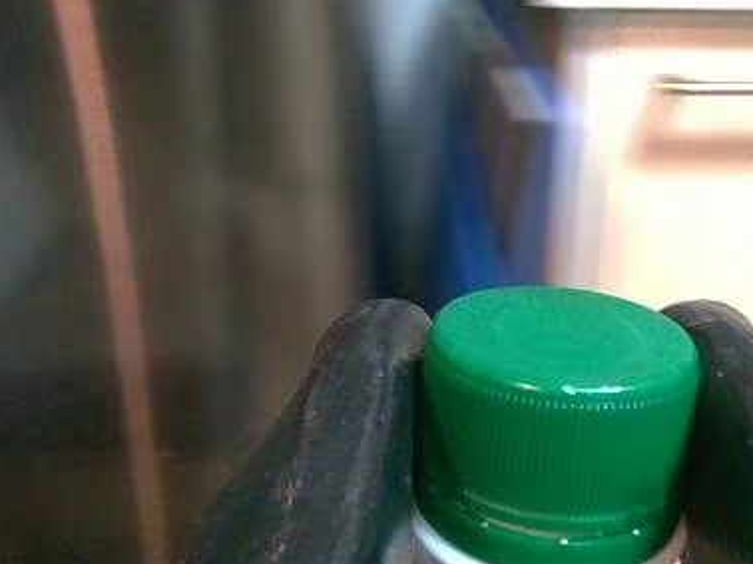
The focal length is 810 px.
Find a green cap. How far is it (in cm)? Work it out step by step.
Position in the image: (558, 389)
Opposite edges: (419, 414), (684, 450)
Span in the image = sqrt((684 - 419)^2 + (450 - 414)^2) = 267 px
True span: about 2.6 cm
Distance from the camera = focal length * true span / span in the image = 810 * 2.6 / 267 = 7.9 cm
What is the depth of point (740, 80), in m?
0.578
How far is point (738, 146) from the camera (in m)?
0.605
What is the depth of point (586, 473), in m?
0.074
